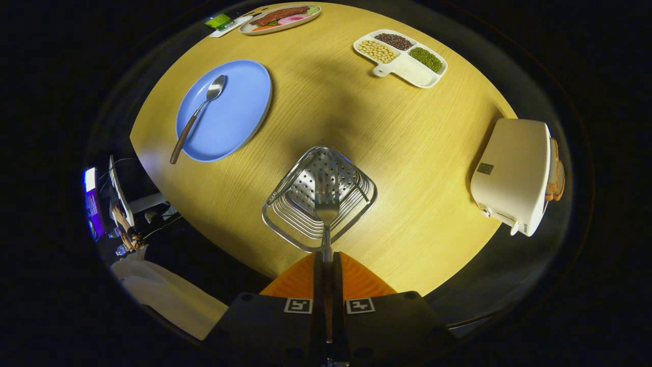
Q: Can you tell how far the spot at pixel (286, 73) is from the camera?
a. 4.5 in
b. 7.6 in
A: b.
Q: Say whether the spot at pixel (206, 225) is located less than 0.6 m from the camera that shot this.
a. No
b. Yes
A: b.
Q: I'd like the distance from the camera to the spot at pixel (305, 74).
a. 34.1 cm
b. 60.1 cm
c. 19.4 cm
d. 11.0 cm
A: c.
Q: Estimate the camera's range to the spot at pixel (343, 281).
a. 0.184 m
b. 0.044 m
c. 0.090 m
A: c.
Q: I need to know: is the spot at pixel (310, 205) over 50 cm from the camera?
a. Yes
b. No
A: b.
